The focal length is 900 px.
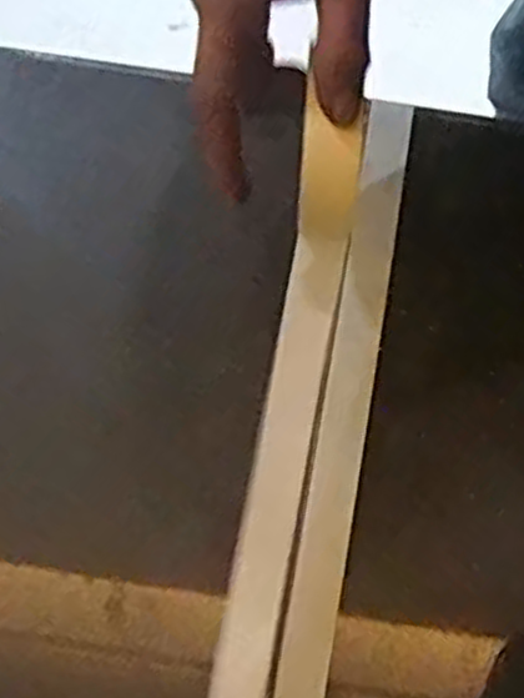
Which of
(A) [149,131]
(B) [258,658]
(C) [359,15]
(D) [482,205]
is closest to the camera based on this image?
(C) [359,15]

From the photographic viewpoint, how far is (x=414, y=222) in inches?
19.13

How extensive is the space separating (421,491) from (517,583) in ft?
0.221

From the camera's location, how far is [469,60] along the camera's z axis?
1.505 m

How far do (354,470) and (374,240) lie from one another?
12.6cm

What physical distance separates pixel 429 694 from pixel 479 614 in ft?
0.153

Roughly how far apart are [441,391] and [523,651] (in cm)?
13.8

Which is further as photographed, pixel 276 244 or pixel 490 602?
pixel 276 244

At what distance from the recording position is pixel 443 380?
0.472 meters

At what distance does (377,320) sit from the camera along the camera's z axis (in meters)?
0.483

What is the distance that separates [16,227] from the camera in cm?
52.6

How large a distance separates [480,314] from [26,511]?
26.3cm

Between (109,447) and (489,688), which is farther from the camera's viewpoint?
(109,447)

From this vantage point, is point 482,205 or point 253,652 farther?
point 482,205

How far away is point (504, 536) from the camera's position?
454 millimetres

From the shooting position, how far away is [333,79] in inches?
14.58

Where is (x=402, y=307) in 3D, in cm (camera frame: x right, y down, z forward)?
(7.6, -2.2, 47.9)

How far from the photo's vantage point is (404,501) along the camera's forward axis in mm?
464

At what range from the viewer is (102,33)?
5.250ft

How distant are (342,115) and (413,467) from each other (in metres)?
0.190

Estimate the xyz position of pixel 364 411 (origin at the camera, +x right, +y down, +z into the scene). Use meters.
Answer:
(0.055, 0.033, 0.474)

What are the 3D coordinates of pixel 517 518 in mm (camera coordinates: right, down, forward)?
(133, 88, 455)

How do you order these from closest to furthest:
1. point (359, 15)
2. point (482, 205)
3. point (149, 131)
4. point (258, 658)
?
point (359, 15) < point (258, 658) < point (482, 205) < point (149, 131)
